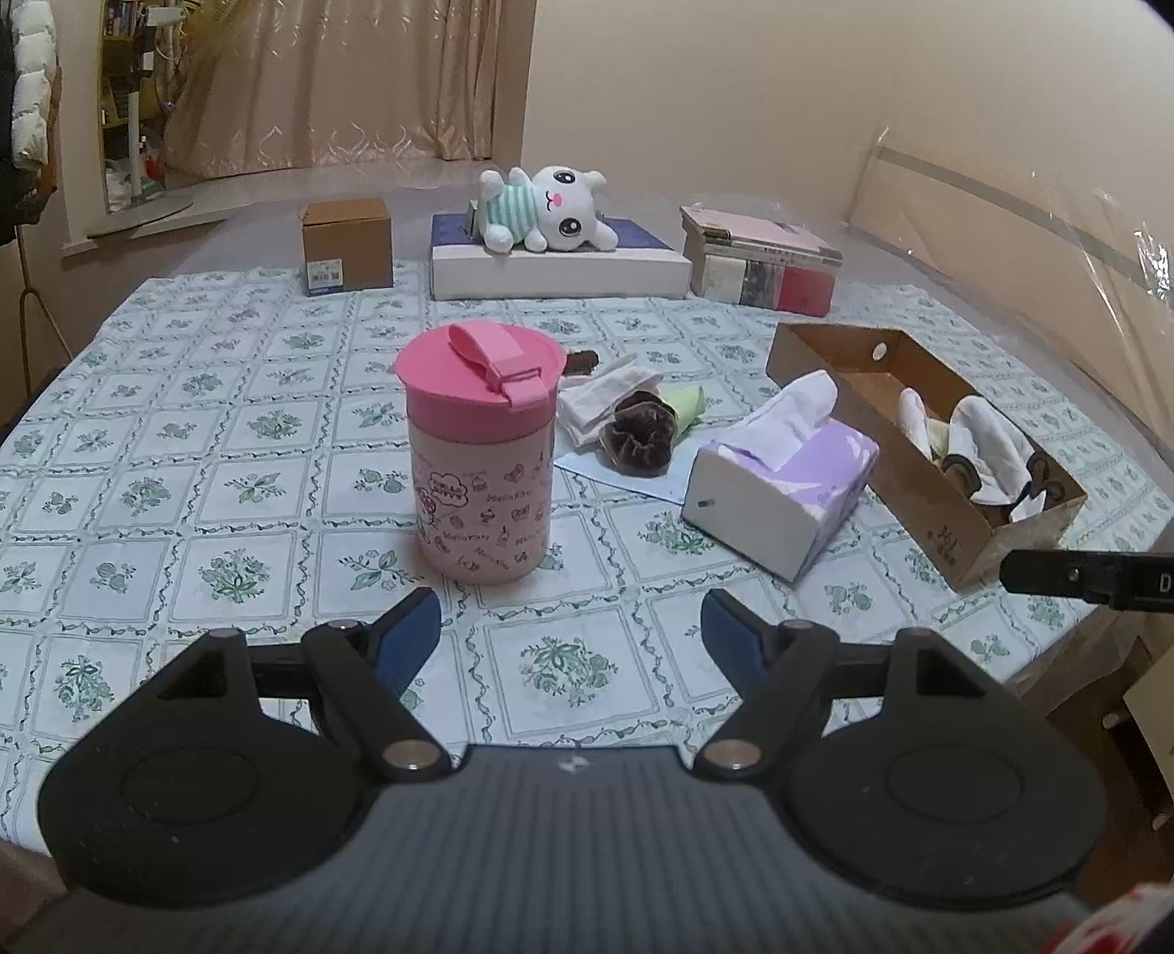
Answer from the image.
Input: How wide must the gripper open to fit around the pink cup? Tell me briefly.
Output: Something like 7.8 centimetres.
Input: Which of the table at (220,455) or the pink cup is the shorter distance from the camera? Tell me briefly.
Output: the pink cup
